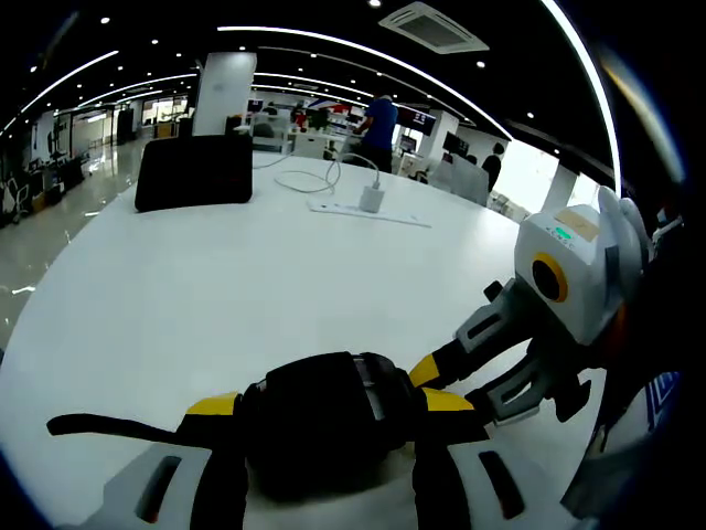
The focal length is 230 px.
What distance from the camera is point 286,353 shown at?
0.579 feet

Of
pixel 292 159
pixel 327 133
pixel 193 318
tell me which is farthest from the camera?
pixel 327 133

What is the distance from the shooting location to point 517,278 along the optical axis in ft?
0.433

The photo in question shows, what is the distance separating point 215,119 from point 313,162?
15.450 ft

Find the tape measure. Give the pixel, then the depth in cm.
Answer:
[325,424], 6.8 cm

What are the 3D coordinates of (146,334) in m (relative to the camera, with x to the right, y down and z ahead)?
(-0.164, 0.045, 0.145)

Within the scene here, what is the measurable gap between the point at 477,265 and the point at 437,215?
0.871 ft

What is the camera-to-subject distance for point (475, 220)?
0.787m

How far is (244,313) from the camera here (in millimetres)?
197

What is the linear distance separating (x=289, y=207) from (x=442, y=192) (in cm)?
98.4

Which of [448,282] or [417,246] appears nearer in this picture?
[448,282]

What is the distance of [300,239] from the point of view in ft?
1.056

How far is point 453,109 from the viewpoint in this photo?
424.5 cm

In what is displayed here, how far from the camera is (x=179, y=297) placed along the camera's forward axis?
7.35 inches

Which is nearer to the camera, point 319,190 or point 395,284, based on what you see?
point 395,284

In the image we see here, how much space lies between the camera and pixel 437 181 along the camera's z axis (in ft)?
5.638

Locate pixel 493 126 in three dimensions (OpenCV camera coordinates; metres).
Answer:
(3.984, -3.980, 4.070)

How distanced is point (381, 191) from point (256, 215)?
0.839 ft
